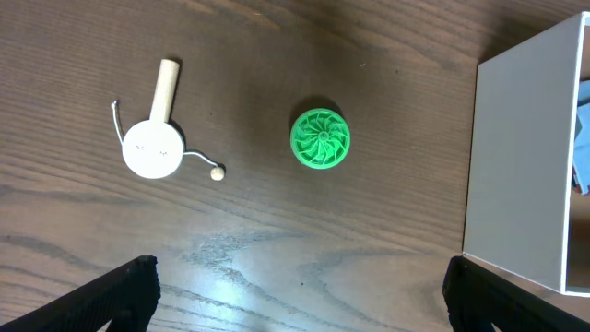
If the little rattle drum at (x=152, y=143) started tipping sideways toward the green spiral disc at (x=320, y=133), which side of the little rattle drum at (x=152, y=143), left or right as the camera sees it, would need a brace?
right
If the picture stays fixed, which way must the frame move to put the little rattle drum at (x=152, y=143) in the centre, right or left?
left
